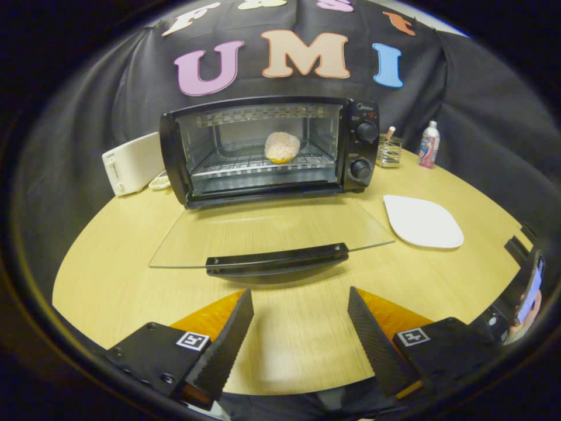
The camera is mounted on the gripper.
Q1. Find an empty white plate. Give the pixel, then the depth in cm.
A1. x=423, y=222, 25.1 cm

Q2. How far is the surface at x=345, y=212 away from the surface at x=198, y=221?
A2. 24.7 cm

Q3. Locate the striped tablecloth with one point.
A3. I can't tell, because I don't see any striped tablecloth.

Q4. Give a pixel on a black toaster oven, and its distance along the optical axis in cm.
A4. x=359, y=146, 27.2 cm

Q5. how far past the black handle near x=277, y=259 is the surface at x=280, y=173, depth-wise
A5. 16.3 cm

